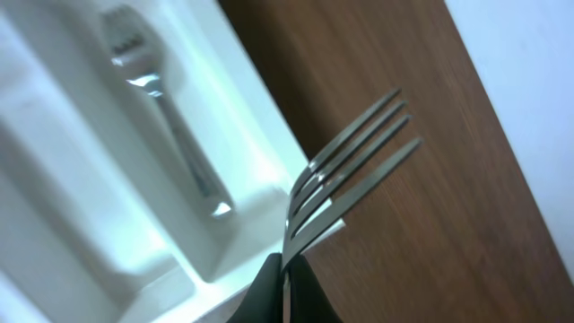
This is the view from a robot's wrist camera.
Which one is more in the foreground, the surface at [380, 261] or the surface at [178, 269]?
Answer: The surface at [178, 269]
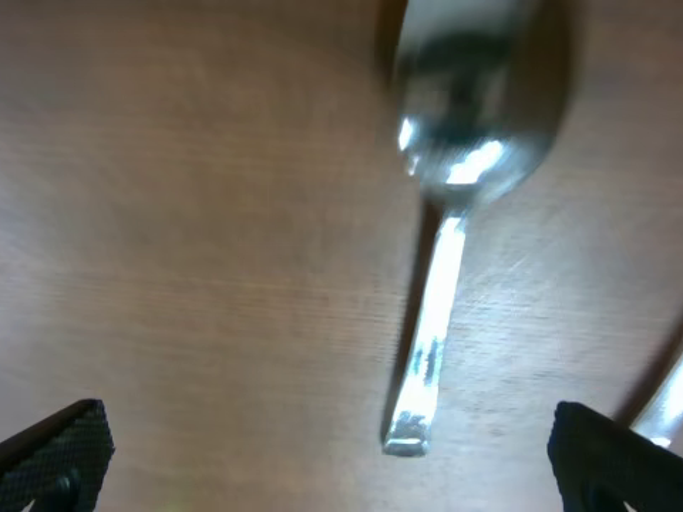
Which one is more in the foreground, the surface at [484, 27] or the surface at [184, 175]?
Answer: The surface at [484, 27]
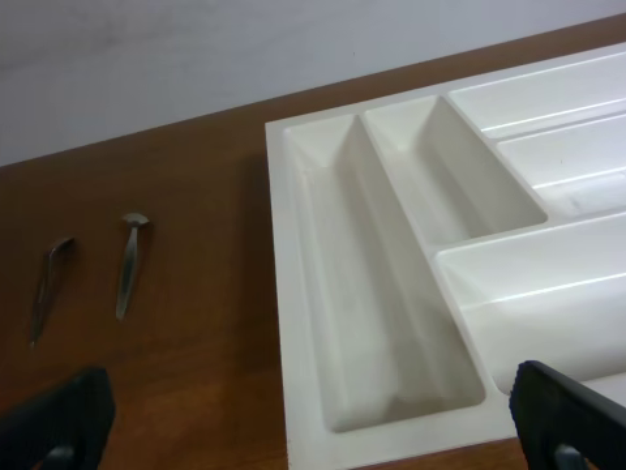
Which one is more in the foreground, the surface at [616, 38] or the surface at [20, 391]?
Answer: The surface at [20, 391]
